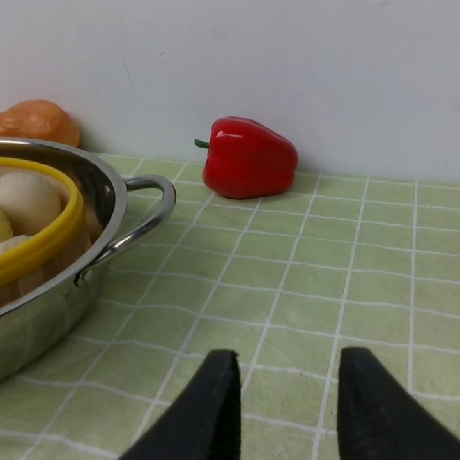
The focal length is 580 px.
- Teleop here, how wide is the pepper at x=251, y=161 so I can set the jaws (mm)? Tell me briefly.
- About 87 mm across.
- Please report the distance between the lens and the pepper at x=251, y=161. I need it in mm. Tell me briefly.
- 530 mm or so.
